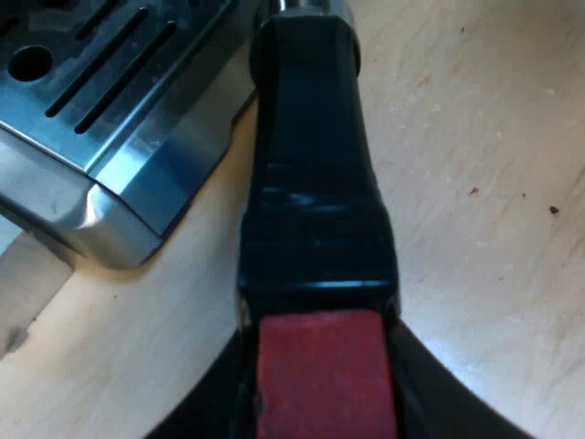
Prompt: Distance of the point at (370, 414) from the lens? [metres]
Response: 0.079 metres

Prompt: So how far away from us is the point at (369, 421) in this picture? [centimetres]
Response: 7.9 centimetres

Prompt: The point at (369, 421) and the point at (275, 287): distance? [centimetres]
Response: 2.4 centimetres

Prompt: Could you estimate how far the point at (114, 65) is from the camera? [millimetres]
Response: 239 millimetres

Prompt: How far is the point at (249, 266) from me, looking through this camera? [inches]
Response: 3.5 inches

